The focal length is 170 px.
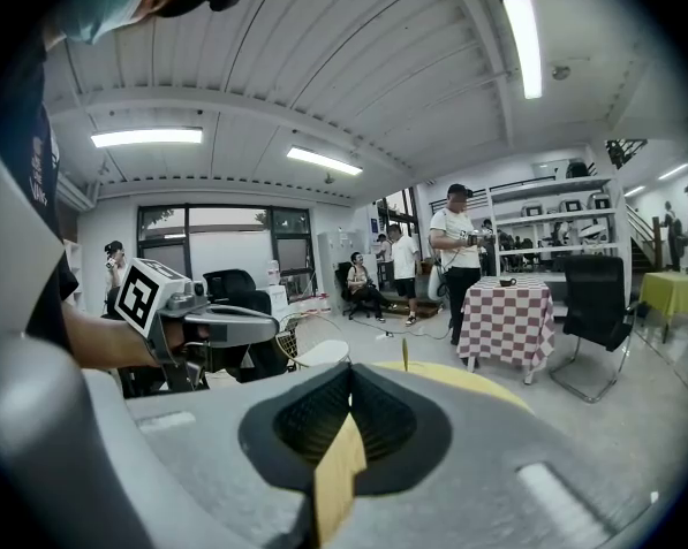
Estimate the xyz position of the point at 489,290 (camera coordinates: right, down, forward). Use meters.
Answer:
(1.100, 0.120, 1.088)

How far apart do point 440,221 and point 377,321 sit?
2.06 metres

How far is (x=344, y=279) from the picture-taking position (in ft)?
12.91

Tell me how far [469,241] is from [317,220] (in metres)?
3.61

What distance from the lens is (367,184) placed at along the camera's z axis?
156.69 inches

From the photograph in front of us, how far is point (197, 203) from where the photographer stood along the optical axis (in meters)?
2.78

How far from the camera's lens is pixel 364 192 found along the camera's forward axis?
4.39 m

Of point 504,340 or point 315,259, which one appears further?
point 315,259

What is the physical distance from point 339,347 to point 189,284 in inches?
49.12

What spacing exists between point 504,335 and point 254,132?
3500 millimetres

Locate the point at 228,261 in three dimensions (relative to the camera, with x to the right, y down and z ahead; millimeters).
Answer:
(-2382, -267, 3228)

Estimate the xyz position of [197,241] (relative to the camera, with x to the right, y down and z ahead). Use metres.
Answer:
(-2.890, -0.667, 2.832)

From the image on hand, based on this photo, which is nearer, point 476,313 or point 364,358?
point 476,313

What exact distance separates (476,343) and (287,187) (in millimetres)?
4234

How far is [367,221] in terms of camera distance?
5303 mm

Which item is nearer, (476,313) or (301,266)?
(476,313)

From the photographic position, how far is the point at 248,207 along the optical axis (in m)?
3.49

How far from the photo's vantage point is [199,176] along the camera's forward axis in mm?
2380

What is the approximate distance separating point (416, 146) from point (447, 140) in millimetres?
560

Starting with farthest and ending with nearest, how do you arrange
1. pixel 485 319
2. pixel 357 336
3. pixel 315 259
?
pixel 315 259 → pixel 357 336 → pixel 485 319

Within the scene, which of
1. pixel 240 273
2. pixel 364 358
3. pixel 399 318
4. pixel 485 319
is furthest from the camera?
pixel 399 318

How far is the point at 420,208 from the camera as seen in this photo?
24.410ft

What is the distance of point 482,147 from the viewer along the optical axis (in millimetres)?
2284
